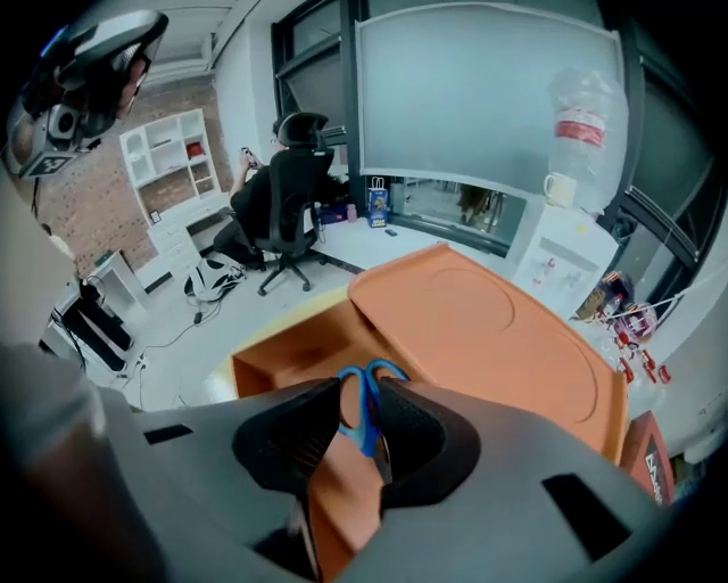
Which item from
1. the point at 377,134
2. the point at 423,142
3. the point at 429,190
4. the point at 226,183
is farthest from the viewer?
the point at 226,183

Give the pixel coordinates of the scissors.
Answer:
(364,402)

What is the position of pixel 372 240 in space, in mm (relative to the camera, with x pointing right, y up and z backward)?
(79, 376, -1166)

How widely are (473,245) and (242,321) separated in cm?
169.8

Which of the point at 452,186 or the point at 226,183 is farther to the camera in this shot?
the point at 226,183

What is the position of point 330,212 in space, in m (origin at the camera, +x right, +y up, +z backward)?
(-0.260, 0.695, -1.359)

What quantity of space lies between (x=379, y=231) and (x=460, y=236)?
0.572m

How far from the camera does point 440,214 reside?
1237 millimetres

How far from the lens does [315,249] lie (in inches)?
62.95

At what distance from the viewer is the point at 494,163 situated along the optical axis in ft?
2.295

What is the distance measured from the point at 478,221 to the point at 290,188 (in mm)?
1294

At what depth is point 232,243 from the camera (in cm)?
113.2

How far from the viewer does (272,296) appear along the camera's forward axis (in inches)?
50.58

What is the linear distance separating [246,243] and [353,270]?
33.74 inches

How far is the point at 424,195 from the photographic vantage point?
3.967 feet

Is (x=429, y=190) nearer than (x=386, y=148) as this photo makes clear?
No

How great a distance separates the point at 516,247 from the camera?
535 millimetres

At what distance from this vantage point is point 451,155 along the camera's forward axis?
2.681 ft
